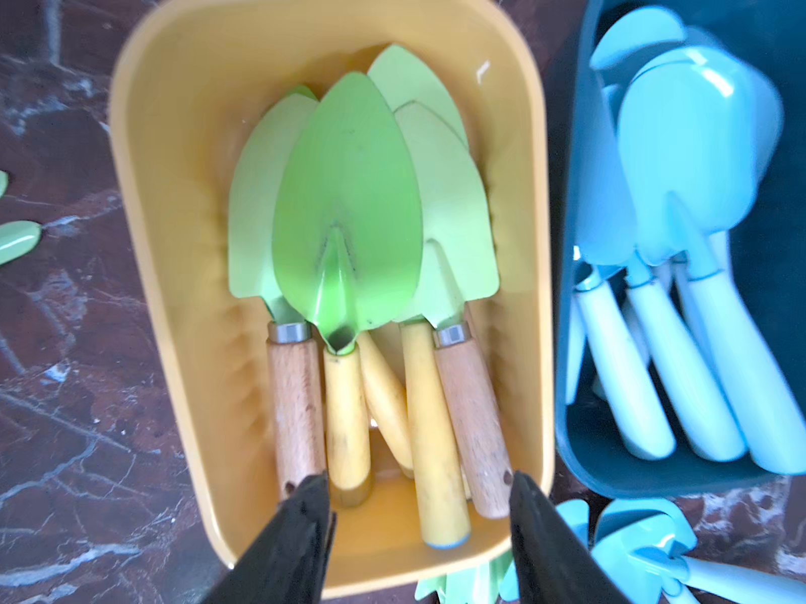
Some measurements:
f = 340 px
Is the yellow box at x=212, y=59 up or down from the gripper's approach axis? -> up
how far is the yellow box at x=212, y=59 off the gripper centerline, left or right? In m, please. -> 0.087 meters to the left
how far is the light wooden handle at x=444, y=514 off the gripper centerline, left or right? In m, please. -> 0.013 meters to the right
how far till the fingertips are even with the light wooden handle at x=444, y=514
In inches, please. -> 1.6 inches
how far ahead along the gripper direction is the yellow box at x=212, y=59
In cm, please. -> 10.9 centimeters
